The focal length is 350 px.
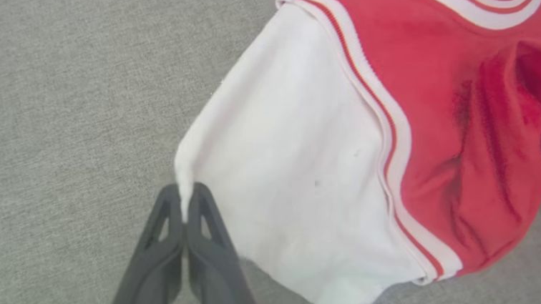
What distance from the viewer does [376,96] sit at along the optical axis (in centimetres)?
18.5

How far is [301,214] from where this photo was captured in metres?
0.157

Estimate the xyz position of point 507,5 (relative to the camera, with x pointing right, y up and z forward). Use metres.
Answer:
(0.154, 0.096, 0.261)

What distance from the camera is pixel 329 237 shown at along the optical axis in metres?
0.163

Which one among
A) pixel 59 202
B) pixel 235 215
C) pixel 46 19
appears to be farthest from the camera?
pixel 46 19

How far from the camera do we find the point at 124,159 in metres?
0.180

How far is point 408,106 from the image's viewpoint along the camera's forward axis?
19.1 centimetres

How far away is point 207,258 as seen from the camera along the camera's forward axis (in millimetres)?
75

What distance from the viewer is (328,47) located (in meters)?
0.180

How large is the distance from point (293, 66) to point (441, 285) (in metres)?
0.131

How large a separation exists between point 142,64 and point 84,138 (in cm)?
5.8

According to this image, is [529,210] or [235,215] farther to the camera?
[529,210]

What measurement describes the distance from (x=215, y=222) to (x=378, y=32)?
0.514ft

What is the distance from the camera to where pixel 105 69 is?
0.202 meters

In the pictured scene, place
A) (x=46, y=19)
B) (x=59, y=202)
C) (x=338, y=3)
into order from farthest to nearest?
(x=46, y=19), (x=338, y=3), (x=59, y=202)

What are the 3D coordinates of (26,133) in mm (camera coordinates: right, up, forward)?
(-138, 11, 178)

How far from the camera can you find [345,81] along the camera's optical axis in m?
0.181

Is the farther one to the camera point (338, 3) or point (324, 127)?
point (338, 3)

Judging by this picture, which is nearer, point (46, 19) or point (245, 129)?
point (245, 129)

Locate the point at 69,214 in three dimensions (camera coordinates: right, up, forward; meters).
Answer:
(-0.103, -0.033, 0.164)

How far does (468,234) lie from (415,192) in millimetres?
30

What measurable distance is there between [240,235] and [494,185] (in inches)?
4.80

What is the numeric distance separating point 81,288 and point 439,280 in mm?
173
